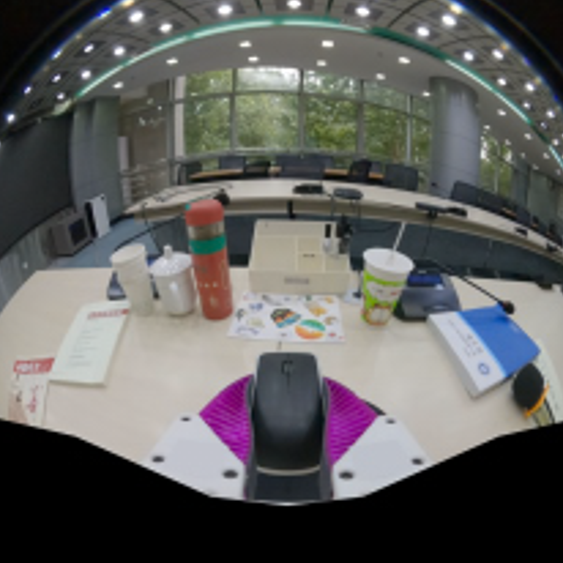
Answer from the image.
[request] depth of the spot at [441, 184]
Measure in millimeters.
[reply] 3097 mm
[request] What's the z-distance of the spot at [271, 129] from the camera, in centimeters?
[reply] 428.9 cm
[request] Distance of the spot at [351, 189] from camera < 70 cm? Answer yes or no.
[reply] No
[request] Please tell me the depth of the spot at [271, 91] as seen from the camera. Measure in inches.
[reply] 148.8 in
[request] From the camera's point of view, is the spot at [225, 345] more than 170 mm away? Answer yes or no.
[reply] Yes
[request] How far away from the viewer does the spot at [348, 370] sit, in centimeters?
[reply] 35.0 cm
